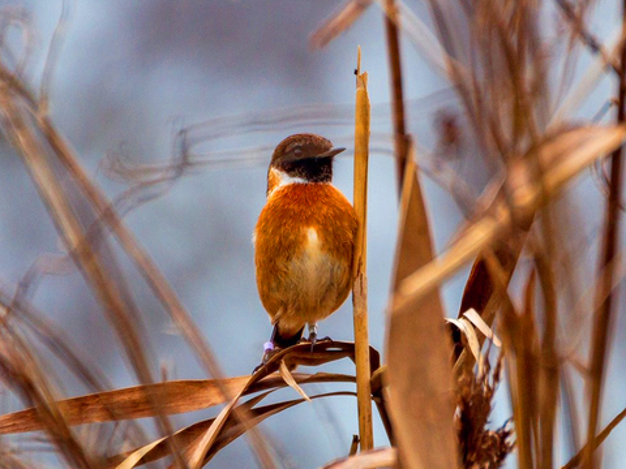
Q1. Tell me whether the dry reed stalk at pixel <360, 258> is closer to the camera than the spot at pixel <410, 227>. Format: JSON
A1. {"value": false}

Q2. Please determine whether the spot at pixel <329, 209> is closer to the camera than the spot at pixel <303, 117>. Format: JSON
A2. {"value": false}

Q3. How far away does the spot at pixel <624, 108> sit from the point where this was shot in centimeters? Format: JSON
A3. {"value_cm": 52.3}

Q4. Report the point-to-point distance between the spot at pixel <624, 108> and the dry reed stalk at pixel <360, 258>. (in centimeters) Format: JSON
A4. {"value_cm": 16.4}

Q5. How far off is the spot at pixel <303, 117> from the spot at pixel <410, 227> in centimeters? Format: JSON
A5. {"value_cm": 7.5}

